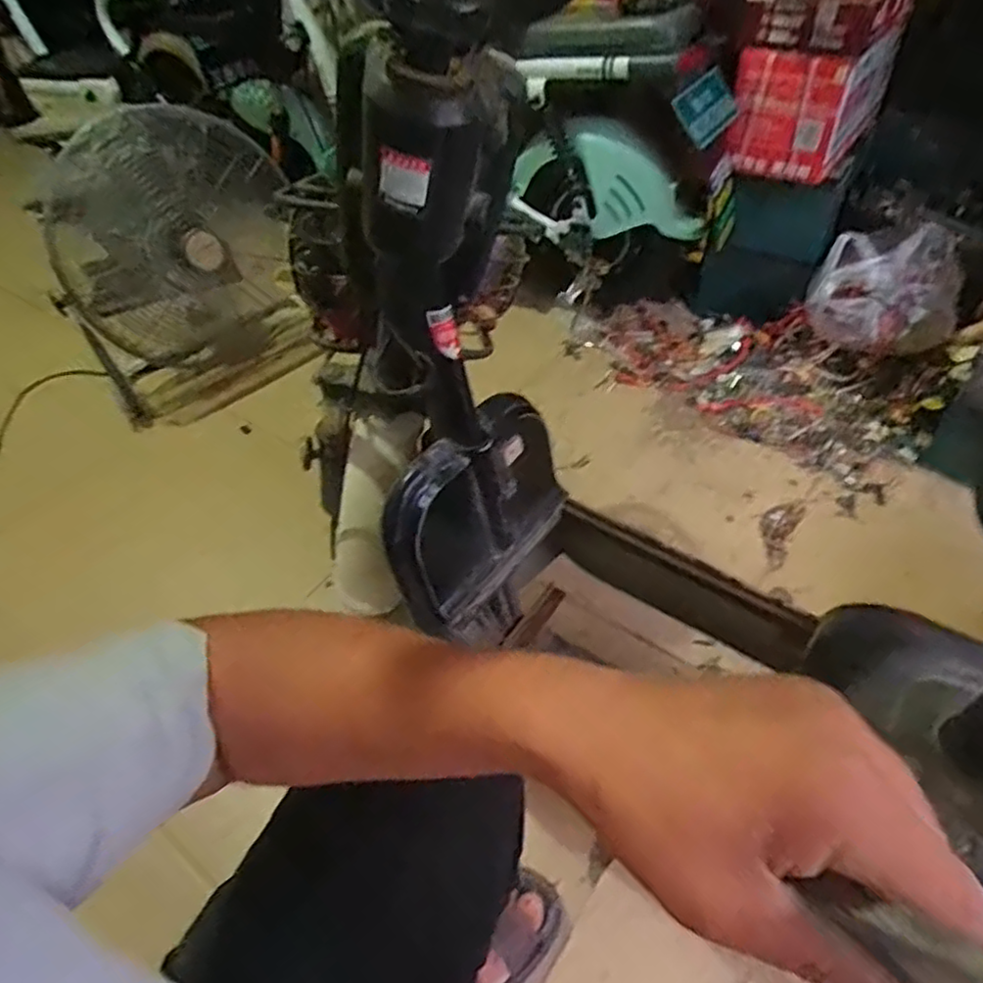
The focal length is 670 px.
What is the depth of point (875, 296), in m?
1.212
